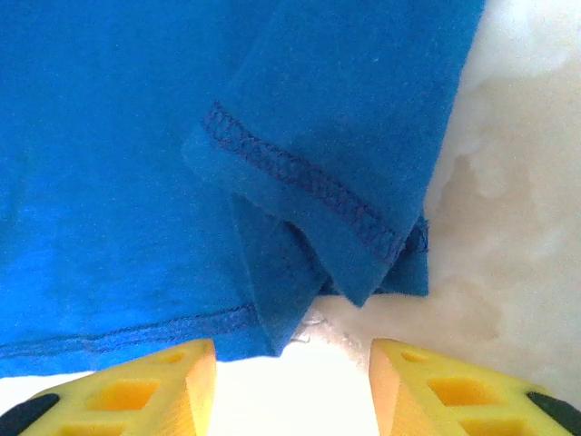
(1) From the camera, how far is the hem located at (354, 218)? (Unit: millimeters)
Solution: ~84 millimeters.
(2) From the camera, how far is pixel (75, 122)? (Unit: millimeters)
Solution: ~139 millimeters.
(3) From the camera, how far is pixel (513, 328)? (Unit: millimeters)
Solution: ~82 millimeters.
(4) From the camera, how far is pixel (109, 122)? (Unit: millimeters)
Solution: ~131 millimeters.
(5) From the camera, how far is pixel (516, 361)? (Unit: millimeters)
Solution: ~83 millimeters.
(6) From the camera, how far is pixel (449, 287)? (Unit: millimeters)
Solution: ~88 millimeters.
